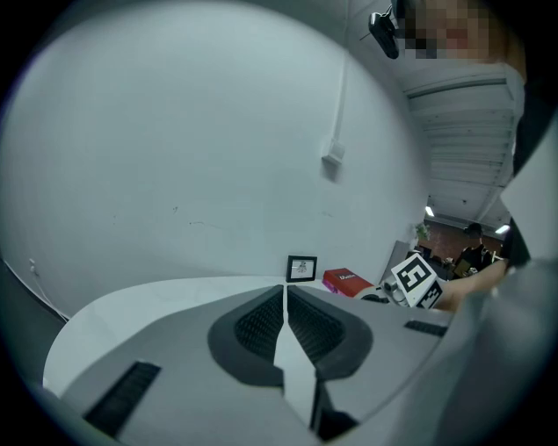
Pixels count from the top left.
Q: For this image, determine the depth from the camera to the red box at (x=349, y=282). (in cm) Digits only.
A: 50
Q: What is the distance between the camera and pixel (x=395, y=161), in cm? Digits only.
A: 75
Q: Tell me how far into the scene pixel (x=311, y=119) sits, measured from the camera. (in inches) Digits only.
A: 18
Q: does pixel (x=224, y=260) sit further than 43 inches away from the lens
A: no
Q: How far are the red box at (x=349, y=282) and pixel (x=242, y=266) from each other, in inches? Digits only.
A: 18
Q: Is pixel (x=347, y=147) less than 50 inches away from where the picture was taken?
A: yes
